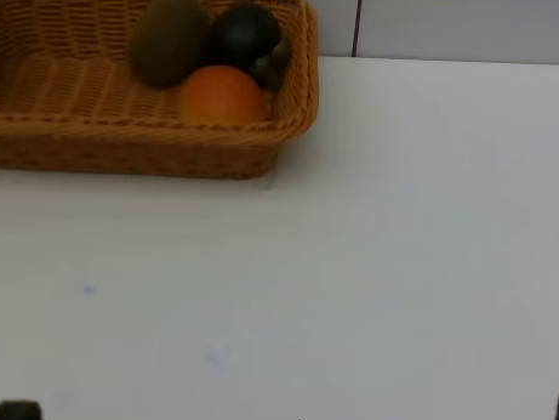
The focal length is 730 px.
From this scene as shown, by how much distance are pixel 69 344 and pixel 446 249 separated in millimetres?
283

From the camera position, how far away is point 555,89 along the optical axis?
0.711 metres

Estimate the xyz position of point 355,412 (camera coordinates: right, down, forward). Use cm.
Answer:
(4.8, 12.7, 45.5)

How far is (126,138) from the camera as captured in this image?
1.805 feet

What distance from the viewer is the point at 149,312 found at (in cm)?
50.9

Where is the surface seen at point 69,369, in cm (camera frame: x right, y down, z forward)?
(-13.7, 10.4, 47.4)

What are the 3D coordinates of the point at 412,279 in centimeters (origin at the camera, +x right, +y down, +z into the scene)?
(9.8, 5.1, 53.4)

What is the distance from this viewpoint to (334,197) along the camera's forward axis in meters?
0.597

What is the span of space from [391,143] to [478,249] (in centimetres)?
13.7

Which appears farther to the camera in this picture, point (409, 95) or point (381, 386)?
point (409, 95)

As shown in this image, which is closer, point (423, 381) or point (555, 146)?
point (423, 381)

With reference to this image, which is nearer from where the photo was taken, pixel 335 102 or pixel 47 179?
pixel 47 179

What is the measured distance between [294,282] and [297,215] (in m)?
0.070

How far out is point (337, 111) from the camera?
68.3cm

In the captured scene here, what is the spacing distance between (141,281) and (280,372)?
5.01 inches

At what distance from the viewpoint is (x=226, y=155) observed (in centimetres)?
58.0

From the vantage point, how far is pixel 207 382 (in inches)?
18.44

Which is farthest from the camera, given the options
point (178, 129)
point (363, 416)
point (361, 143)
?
point (361, 143)

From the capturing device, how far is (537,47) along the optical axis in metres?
0.738

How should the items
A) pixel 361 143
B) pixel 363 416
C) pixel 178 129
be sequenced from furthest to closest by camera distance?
1. pixel 361 143
2. pixel 178 129
3. pixel 363 416

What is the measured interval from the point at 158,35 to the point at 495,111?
1.032ft

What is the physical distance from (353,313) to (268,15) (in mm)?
305

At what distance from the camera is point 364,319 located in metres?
0.507
